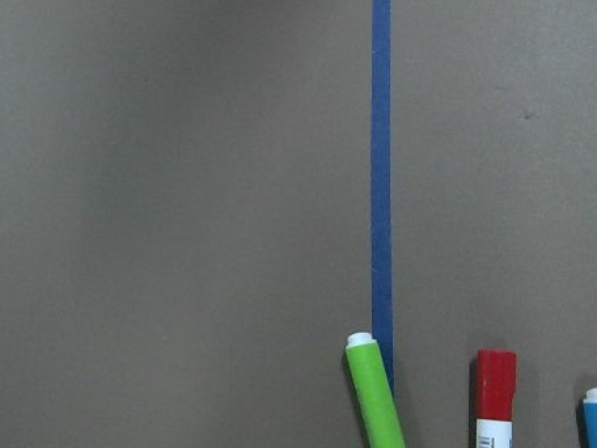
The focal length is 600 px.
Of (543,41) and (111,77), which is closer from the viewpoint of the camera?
(543,41)

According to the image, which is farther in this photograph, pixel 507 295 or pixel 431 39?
pixel 431 39

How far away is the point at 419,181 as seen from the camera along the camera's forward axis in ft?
1.022

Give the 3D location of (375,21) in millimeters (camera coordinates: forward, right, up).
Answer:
(342, 43, 113)

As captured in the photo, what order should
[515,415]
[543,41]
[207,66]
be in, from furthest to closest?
1. [207,66]
2. [543,41]
3. [515,415]

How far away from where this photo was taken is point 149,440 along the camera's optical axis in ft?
0.979

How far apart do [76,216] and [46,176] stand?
0.034 metres

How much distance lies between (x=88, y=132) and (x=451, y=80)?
8.19 inches

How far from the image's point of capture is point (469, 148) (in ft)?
1.023

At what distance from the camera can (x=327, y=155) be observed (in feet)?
1.064

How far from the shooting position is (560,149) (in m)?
0.303

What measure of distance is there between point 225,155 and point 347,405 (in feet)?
0.485

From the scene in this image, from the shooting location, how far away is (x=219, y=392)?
299 mm

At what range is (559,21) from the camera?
0.323 meters

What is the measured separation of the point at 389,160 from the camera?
317 mm

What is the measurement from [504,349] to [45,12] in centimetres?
33.9

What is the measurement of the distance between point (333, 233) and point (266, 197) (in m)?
0.042

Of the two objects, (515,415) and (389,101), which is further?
(389,101)

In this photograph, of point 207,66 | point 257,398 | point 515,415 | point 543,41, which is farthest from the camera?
point 207,66

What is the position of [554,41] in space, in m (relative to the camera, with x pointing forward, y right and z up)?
(0.320, 0.134, 0.096)

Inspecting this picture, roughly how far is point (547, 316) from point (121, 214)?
0.745 feet

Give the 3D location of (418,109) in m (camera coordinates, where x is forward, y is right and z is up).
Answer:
(0.323, 0.063, 0.061)

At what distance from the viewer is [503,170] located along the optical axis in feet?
1.002
